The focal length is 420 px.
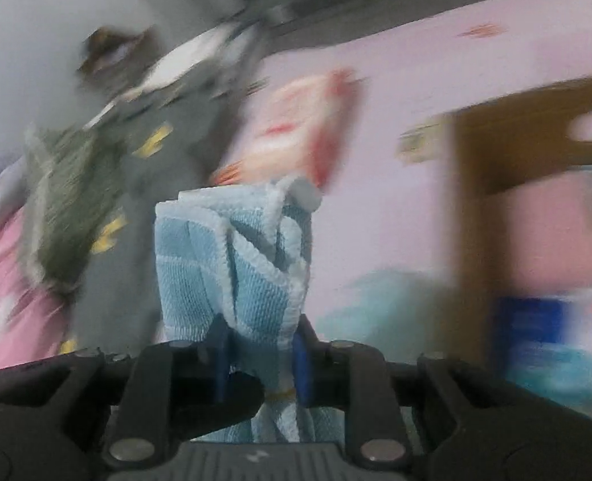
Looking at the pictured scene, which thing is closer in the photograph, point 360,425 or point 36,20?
point 360,425

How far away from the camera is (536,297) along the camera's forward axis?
264mm

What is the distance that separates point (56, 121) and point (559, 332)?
307.5cm

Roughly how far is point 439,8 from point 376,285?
143.1cm

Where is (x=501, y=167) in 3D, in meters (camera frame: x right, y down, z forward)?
(0.159, -0.054, 0.298)

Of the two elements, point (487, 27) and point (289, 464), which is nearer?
point (289, 464)

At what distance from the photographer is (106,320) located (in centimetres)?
51.2

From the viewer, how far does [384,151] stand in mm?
475

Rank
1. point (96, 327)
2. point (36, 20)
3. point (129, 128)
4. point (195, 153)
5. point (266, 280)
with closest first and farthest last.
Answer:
point (266, 280)
point (96, 327)
point (195, 153)
point (129, 128)
point (36, 20)

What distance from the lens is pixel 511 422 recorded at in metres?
0.06

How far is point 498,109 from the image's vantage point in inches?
10.46

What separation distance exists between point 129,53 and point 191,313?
2.91 meters

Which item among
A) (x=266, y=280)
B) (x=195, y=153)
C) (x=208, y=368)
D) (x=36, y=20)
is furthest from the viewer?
(x=36, y=20)

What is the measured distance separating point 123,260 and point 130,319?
0.08 m

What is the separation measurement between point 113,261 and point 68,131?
19.34 inches

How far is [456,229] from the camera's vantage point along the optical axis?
244mm

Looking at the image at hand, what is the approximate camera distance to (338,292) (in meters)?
0.41

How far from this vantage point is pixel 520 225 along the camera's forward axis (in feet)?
0.98

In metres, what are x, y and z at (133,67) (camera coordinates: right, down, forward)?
(-1.090, -1.184, 2.590)

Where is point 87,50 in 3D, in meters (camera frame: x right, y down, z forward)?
(-1.533, -1.426, 2.683)

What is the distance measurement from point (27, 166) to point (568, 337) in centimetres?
112.7

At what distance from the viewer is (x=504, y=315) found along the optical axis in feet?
0.90

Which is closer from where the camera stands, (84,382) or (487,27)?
(84,382)
